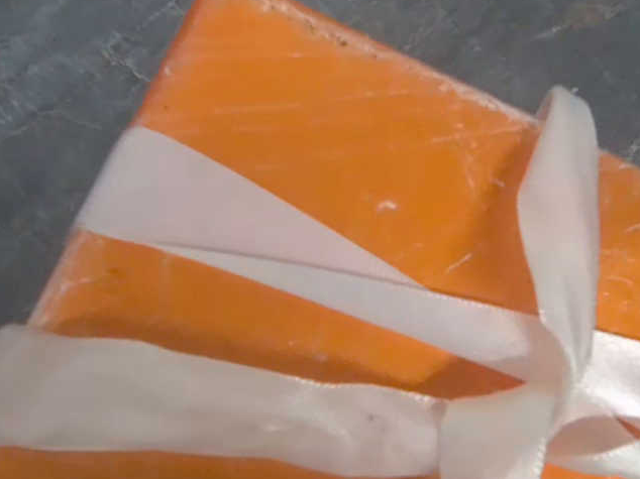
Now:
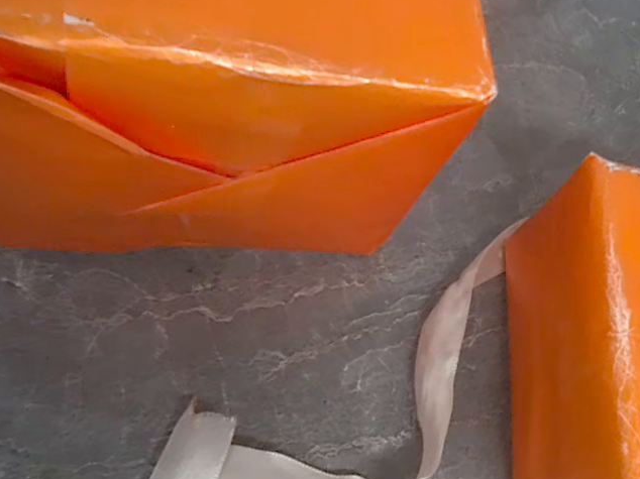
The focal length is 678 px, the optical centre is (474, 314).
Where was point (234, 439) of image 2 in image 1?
out of view
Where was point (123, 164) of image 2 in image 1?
out of view
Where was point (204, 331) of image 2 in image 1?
out of view
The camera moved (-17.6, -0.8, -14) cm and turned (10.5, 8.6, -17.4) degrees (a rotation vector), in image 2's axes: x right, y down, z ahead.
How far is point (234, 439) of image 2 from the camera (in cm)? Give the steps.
Same point in image 1: out of view, so can't triangulate
Depth ≈ 23.9 cm
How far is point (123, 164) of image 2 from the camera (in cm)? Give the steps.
Same point in image 1: out of view, so can't triangulate
Depth ≈ 17.8 cm
